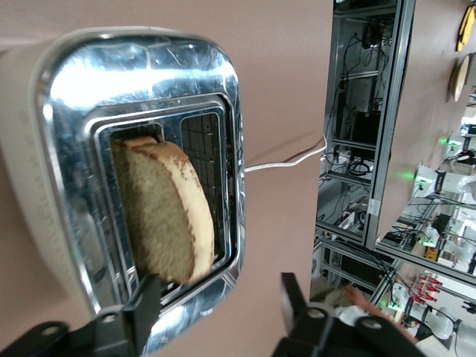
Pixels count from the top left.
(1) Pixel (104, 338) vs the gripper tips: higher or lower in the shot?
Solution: lower
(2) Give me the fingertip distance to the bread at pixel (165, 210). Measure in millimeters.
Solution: 58
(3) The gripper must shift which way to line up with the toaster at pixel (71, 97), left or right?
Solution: left
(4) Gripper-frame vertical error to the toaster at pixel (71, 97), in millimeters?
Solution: up: 104
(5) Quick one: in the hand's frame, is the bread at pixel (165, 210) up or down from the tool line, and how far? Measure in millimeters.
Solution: up: 38
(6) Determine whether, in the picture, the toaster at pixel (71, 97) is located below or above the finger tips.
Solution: above
